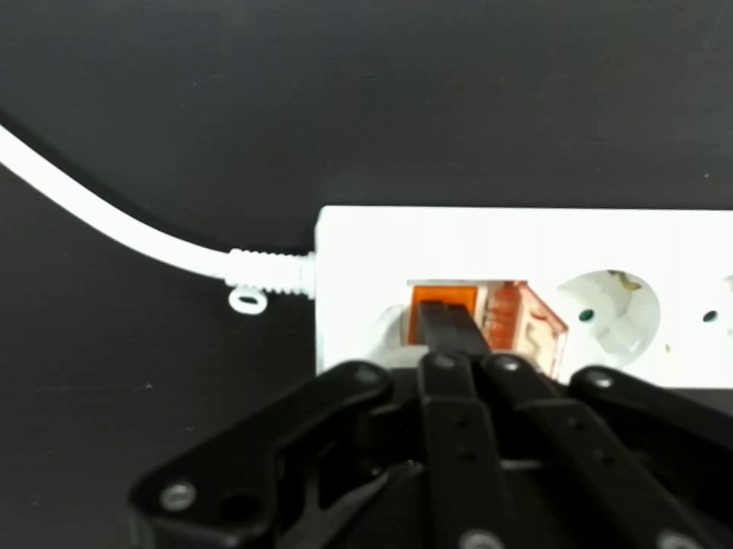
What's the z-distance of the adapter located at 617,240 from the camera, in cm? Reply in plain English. The adapter located at 617,240 sits 17.7 cm from the camera.
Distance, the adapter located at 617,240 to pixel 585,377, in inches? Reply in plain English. The actual distance between the adapter located at 617,240 and pixel 585,377 is close to 2.8 in.
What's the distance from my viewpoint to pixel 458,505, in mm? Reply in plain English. Relative to the camera, pixel 458,505 sits at a depth of 75 mm.
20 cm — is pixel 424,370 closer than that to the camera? Yes.
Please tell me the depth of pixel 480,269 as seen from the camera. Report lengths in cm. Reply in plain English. Pixel 480,269 has a depth from the camera of 17.4 cm.
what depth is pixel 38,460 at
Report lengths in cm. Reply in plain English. Relative to the camera, pixel 38,460 sits at a depth of 23.8 cm.
